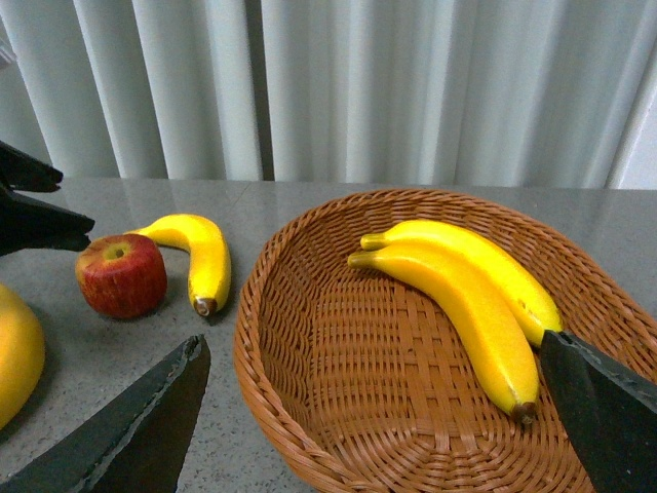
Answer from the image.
Okay, point 301,35 versus point 588,358: which one's closer to the camera?
a) point 301,35 b) point 588,358
b) point 588,358
quick q: point 321,417 farther from cam than point 312,111?
a) No b) Yes
a) No
closer to camera: point 293,417 or point 176,133?
a) point 176,133 b) point 293,417
b) point 293,417
How far off is point 24,402 from whoever took this picture?
a) 14.6 centimetres b) 27.3 centimetres
b) 27.3 centimetres
what's the real distance point 321,417 to point 176,133
a) 52.6 centimetres b) 95.6 centimetres
a) 52.6 centimetres
